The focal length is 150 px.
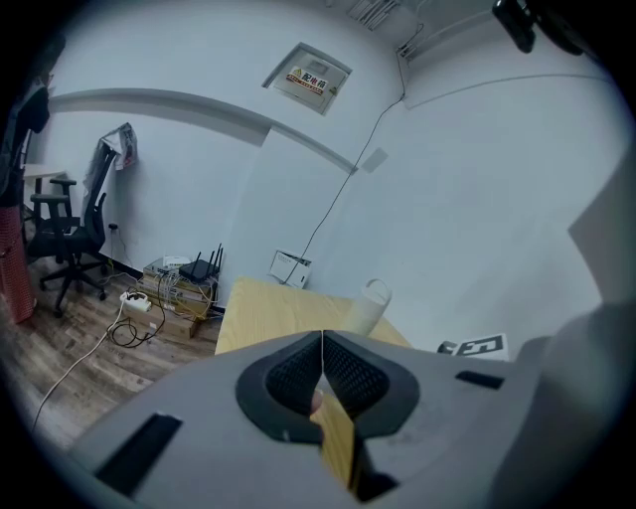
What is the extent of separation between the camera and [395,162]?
80.3cm

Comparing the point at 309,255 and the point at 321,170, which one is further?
the point at 309,255

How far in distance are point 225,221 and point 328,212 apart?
74.5 cm

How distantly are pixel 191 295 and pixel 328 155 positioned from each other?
132.8 centimetres

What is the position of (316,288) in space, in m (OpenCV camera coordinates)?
(-0.016, 0.280, 1.199)

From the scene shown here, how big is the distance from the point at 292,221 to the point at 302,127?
2.048ft

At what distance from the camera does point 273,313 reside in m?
0.362

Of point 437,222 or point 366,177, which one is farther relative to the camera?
point 366,177

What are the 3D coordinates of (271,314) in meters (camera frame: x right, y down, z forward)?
(-0.118, 0.153, 0.355)

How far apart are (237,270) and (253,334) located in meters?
0.869

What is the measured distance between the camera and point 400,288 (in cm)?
58.7

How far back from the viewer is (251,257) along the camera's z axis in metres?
1.017

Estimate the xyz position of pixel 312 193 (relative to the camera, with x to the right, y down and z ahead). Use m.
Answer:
(-0.041, -0.425, 0.995)

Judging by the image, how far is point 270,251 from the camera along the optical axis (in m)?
1.045

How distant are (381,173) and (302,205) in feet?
1.906

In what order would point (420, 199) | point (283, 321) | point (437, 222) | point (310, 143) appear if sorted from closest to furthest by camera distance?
point (283, 321) < point (437, 222) < point (420, 199) < point (310, 143)

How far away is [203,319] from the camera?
2.709 feet

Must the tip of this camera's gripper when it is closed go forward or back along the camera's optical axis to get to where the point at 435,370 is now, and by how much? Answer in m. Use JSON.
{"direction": "back", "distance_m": 0.063}

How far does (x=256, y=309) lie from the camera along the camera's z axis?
34.9 centimetres

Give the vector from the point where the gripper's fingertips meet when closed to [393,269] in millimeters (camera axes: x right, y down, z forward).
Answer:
(338, 18, 541)

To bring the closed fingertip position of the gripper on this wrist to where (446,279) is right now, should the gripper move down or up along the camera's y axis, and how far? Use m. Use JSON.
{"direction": "down", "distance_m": 0.037}

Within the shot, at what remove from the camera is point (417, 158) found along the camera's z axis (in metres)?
0.651

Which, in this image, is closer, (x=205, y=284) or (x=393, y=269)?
(x=393, y=269)

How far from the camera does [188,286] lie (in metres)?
0.780

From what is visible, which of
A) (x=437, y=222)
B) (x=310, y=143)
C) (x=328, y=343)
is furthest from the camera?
(x=310, y=143)

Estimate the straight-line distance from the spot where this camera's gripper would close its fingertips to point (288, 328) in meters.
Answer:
0.269

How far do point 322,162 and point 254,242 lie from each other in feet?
2.372
